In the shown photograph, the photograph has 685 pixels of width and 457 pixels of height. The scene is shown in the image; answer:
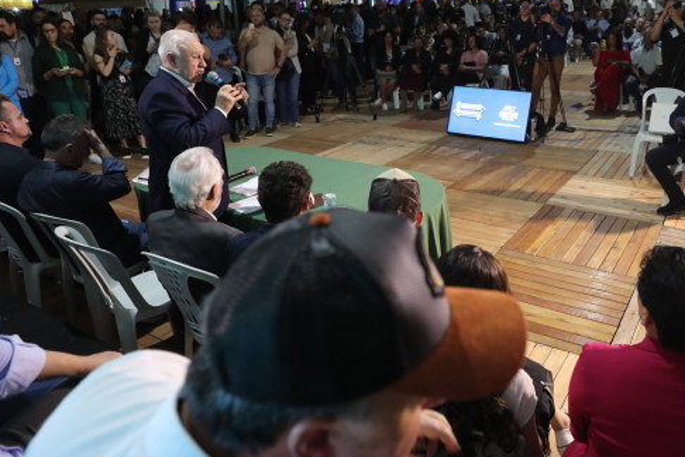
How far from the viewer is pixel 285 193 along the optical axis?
2.53m

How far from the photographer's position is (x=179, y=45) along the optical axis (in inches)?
125

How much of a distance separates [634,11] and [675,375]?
17.1 metres

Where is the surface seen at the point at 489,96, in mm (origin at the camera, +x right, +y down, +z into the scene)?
(2044, -1819, 7031)

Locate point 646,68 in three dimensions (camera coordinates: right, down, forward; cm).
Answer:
(476, -250, 758)

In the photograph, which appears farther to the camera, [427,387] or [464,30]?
[464,30]

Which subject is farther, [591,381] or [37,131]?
[37,131]

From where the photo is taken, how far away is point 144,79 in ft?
25.0

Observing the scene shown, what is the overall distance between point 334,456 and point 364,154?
6377mm

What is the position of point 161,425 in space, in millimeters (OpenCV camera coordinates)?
(-212, 236, 719)

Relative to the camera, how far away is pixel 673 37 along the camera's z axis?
21.8 ft

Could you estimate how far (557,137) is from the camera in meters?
7.18

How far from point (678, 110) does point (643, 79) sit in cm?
370

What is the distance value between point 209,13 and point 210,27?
0.92 metres

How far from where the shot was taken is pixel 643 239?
4.24m

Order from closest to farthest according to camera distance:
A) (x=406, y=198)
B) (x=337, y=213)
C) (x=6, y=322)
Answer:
1. (x=337, y=213)
2. (x=406, y=198)
3. (x=6, y=322)

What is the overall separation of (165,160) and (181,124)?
0.25 m

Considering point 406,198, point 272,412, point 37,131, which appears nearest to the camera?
point 272,412

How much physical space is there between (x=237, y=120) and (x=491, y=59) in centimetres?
447

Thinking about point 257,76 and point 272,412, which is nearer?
point 272,412

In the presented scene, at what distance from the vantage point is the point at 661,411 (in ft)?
4.44

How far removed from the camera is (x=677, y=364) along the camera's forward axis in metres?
1.37

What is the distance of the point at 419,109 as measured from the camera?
926cm
